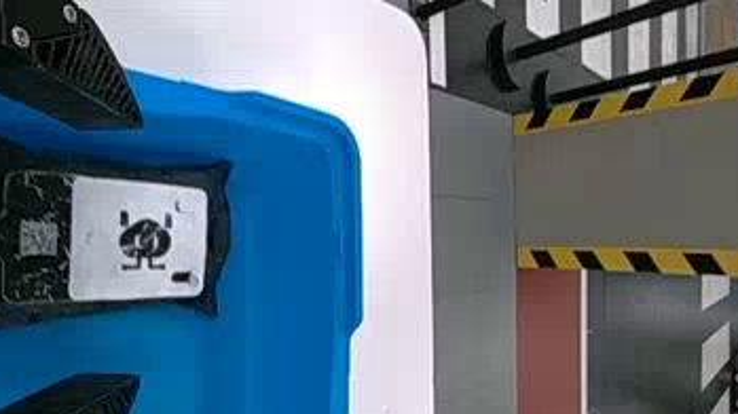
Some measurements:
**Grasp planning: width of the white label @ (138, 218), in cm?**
I'd estimate 6.3 centimeters.

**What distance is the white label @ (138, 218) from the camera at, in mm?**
Roughly 215 millimeters.

